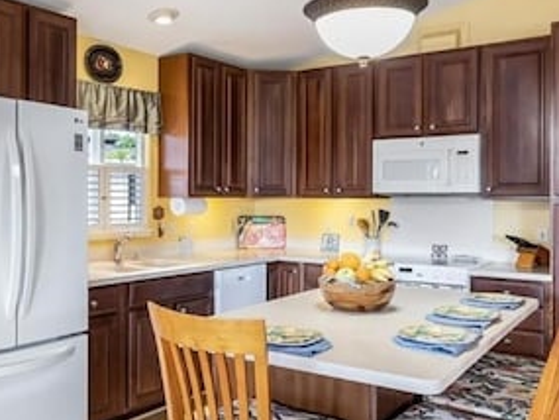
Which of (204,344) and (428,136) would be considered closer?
(204,344)

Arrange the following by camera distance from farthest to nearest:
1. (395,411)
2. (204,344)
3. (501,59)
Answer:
1. (501,59)
2. (395,411)
3. (204,344)

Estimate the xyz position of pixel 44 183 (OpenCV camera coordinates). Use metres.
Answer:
(-1.03, -0.12, 2.64)

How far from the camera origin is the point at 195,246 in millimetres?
5050

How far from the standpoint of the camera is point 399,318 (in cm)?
251

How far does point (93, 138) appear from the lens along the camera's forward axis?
13.7 ft

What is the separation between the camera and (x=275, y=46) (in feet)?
16.6

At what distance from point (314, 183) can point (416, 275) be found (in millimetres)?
1161

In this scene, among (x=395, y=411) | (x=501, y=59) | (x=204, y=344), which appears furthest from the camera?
(x=501, y=59)

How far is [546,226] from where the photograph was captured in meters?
4.58

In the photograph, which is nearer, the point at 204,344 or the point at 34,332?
the point at 204,344

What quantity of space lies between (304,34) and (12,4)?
2.37 m

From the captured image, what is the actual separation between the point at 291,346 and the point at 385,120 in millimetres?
3193

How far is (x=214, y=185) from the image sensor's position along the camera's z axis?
4808mm

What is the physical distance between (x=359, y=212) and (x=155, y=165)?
1.71 m

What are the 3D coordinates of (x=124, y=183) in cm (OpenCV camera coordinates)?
(-112, -19, 444)

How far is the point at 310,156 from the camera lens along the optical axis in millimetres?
5153

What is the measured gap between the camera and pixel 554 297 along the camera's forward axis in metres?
3.98

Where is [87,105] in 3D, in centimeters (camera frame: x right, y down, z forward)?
(-126, -69, 400)

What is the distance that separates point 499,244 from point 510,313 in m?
2.16

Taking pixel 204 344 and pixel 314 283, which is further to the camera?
pixel 314 283

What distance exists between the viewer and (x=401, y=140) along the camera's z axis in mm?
4722

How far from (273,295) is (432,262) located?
1.20 metres
